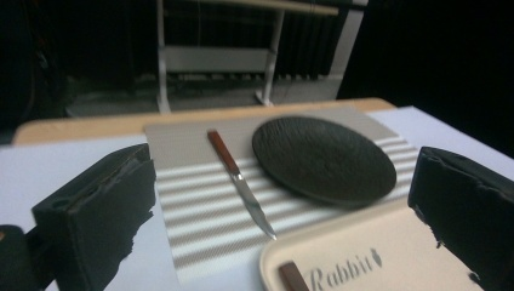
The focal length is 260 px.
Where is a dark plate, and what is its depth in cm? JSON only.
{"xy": [321, 160], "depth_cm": 38.9}
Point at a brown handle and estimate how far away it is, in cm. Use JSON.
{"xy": [216, 142], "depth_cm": 38.4}
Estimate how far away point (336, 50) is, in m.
2.686
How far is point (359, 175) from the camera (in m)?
0.369
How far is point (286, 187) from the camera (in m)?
0.337
